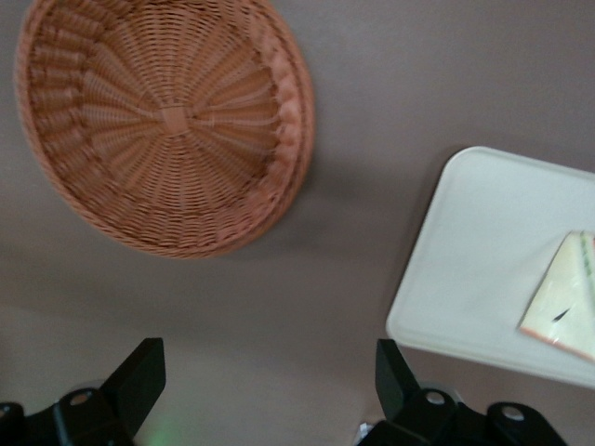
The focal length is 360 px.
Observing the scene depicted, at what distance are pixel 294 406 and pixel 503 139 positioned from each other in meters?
0.45

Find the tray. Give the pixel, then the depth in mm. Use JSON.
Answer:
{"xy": [483, 252], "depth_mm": 431}

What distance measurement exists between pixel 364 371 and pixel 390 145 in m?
0.31

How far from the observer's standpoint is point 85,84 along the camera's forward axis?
381mm

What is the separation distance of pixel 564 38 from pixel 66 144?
520 mm

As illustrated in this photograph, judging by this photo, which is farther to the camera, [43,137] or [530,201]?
[530,201]

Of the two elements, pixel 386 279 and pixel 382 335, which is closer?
pixel 386 279

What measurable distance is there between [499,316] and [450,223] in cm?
14.9

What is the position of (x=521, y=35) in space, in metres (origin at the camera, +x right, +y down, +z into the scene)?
(0.218, -0.189, 0.353)

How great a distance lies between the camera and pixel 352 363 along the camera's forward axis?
503 millimetres

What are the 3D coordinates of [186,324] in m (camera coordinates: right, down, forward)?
(-0.157, 0.134, 0.497)

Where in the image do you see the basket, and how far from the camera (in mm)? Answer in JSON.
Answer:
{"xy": [168, 122], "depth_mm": 387}

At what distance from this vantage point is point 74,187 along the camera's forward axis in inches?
15.28

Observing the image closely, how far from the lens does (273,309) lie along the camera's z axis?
480 mm

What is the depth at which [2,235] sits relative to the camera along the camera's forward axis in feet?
1.53

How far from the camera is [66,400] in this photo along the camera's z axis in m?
0.10

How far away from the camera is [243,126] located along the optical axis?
387mm

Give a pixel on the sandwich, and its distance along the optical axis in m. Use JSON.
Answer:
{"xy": [566, 301], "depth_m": 0.443}

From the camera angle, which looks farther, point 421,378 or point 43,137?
point 421,378

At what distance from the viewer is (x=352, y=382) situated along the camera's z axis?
515 millimetres
